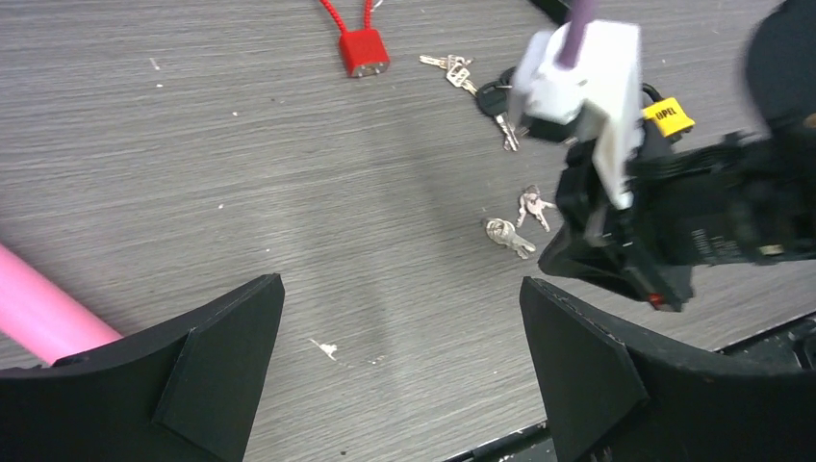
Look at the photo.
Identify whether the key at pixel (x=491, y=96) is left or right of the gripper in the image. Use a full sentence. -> For alignment with the key at pixel (x=491, y=96), the direction of travel is right.
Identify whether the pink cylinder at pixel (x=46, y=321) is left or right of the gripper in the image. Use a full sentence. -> For alignment with the pink cylinder at pixel (x=46, y=321), the direction of travel is left.
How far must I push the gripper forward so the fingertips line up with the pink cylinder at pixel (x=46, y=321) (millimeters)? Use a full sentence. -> To be level with the pink cylinder at pixel (x=46, y=321), the gripper must still advance 30 mm.
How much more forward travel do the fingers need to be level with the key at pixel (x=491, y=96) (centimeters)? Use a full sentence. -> Looking down the gripper's axis, the fingertips are behind the key at pixel (x=491, y=96) by 24.3 cm.
